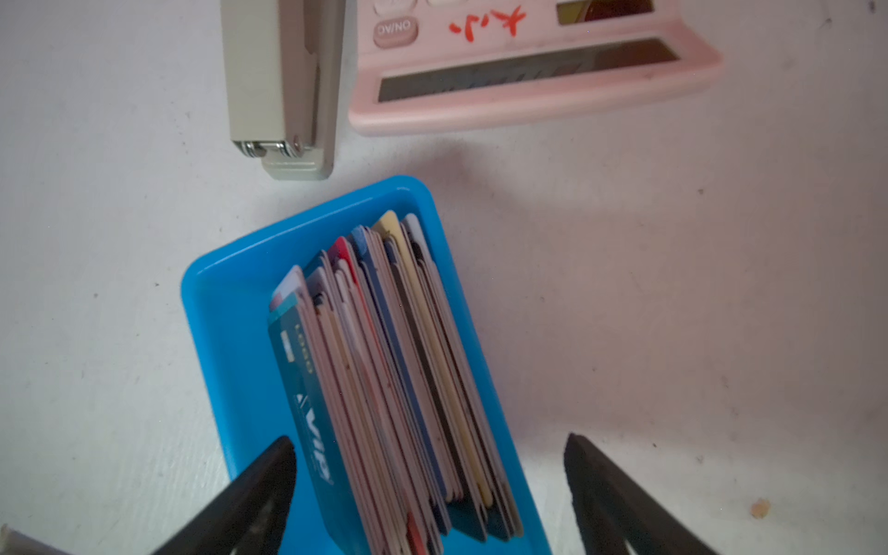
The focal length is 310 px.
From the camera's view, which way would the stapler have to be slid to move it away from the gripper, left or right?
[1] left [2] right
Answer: [1]
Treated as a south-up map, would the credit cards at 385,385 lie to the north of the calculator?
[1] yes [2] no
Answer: [1]
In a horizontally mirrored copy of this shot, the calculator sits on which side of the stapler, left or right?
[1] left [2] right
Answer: [1]
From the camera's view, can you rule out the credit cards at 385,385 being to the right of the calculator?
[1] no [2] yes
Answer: [2]
